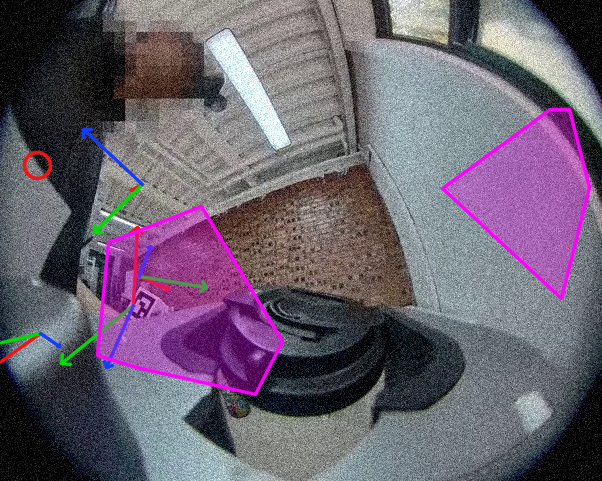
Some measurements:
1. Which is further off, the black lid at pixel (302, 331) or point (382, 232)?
Point (382, 232)
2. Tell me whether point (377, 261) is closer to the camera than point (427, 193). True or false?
False
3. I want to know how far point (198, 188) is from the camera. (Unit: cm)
215.7 cm
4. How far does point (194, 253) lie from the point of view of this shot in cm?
215.2 cm
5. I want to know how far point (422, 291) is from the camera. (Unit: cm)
91.5 cm
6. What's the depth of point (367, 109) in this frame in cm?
100.4 cm
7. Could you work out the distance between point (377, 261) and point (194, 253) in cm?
279.5 cm
